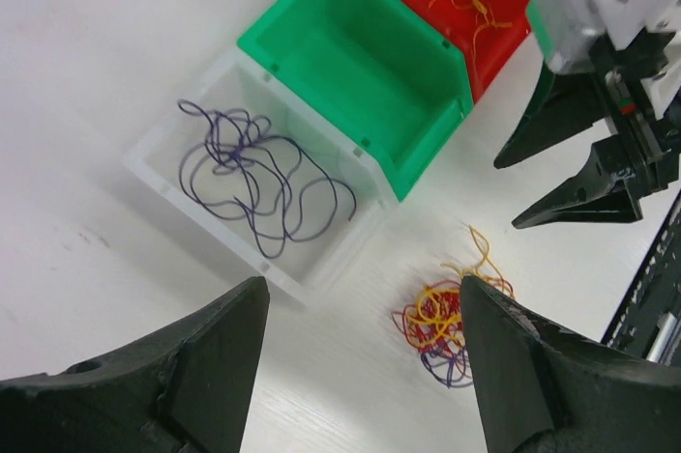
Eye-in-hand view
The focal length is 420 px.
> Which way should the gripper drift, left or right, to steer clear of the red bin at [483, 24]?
left
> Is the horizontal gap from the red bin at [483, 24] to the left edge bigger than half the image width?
yes
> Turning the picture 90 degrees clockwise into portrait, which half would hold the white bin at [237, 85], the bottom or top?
top
